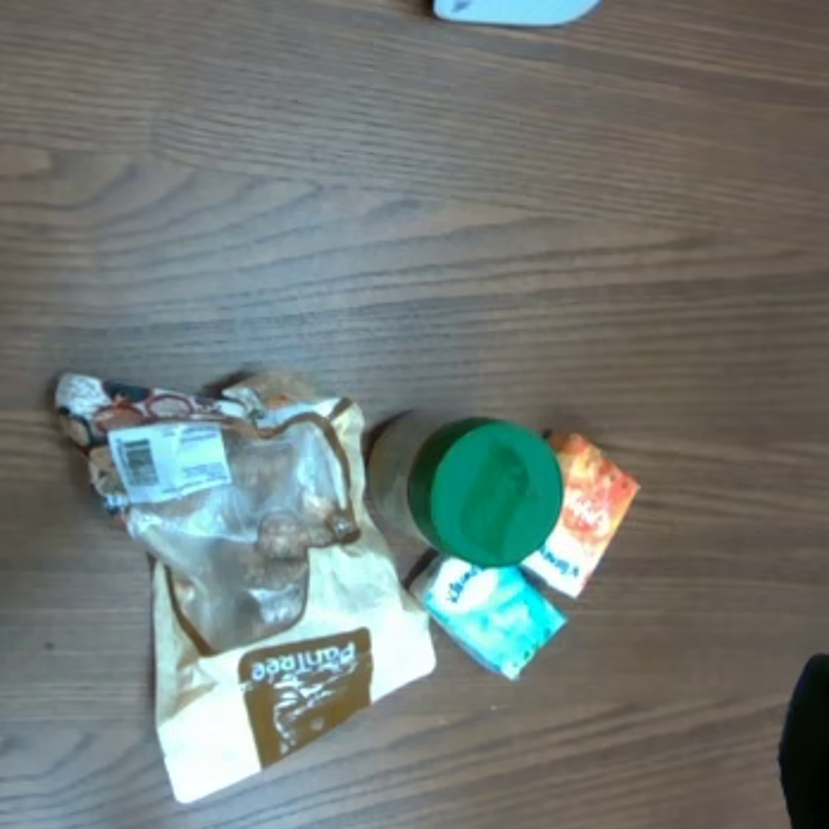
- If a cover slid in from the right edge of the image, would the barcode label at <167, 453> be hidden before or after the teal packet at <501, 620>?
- After.
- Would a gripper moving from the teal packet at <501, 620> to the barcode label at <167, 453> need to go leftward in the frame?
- Yes.
